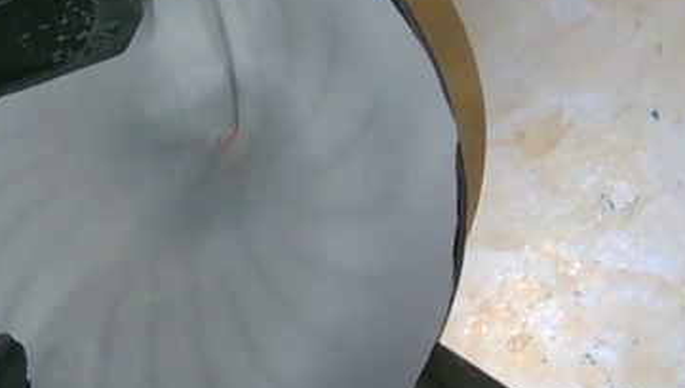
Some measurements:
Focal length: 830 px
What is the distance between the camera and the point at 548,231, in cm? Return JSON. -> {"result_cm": 31.6}
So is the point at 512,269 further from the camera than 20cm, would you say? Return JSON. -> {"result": true}
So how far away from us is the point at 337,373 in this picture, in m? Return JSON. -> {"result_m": 0.127}
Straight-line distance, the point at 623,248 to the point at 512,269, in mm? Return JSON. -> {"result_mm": 39}
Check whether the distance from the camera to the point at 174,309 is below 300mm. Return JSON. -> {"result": true}
